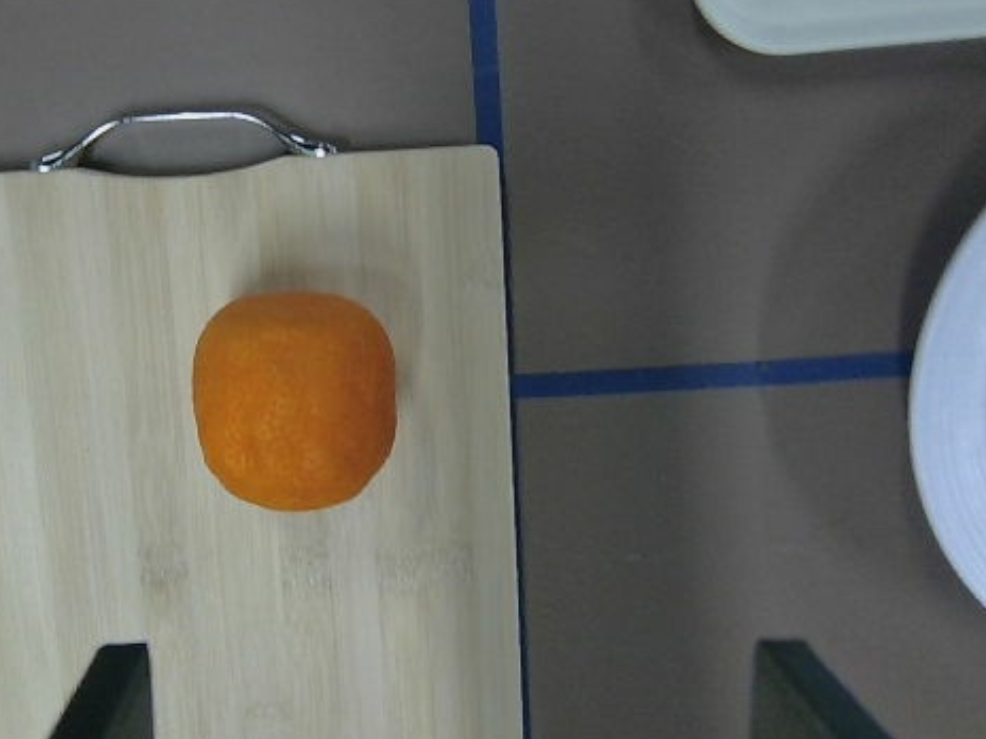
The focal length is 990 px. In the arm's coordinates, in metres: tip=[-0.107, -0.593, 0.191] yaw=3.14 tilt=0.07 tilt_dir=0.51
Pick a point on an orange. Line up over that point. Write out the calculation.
Orange: at (292, 372)
Going straight down, the gripper lands at: (440, 379)
Error right in the image ≈ -0.047 m
Error up in the image ≈ 0.017 m
Image right, in the arm's axes = (cos(yaw), sin(yaw)) = (cos(3.14), sin(3.14)) = (-1.000, 0.002)
Image up, in the arm's axes = (-sin(yaw), cos(yaw)) = (-0.002, -1.000)
Move = error right × image right + error up × image up = -0.047 × (-1.000, 0.002) + 0.017 × (-0.002, -1.000) = (0.047, -0.017) m
Target = tip + move = (-0.107, -0.593) + (0.047, -0.017) = (-0.060, -0.610) m
Length of the move = √(0.047² + (-0.017)²) = 0.050 m
Lined up to begin with (within 0.02 m)? 0.050 ≥ 0.02, so no
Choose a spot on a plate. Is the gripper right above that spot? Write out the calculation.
Plate: at (978, 362)
Going straight down, the gripper lands at: (440, 379)
Error right in the image ≈ 0.190 m
Error up in the image ≈ 0.007 m
Image right, in the arm's axes = (cos(yaw), sin(yaw)) = (cos(3.14), sin(3.14)) = (-1.000, 0.002)
Image up, in the arm's axes = (-sin(yaw), cos(yaw)) = (-0.002, -1.000)
Move = error right × image right + error up × image up = 0.190 × (-1.000, 0.002) + 0.007 × (-0.002, -1.000) = (-0.190, -0.007) m
Target = tip + move = (-0.107, -0.593) + (-0.190, -0.007) = (-0.297, -0.600) m
Length of the move = √((-0.190)² + (-0.007)²) = 0.190 m
Lined up (within 0.02 m)? 0.190 ≥ 0.02, so no
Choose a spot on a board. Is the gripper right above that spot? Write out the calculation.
Board: at (334, 650)
Going straight down, the gripper lands at: (440, 379)
Error right in the image ≈ -0.045 m
Error up in the image ≈ -0.112 m
Image right, in the arm's axes = (cos(yaw), sin(yaw)) = (cos(3.14), sin(3.14)) = (-1.000, 0.002)
Image up, in the arm's axes = (-sin(yaw), cos(yaw)) = (-0.002, -1.000)
Move = error right × image right + error up × image up = -0.045 × (-1.000, 0.002) + (-0.112) × (-0.002, -1.000) = (0.045, 0.112) m
Target = tip + move = (-0.107, -0.593) + (0.045, 0.112) = (-0.062, -0.481) m
Length of the move = √(0.045² + 0.112²) = 0.121 m
Lined up (within 0.02 m)? 0.121 ≥ 0.02, so no
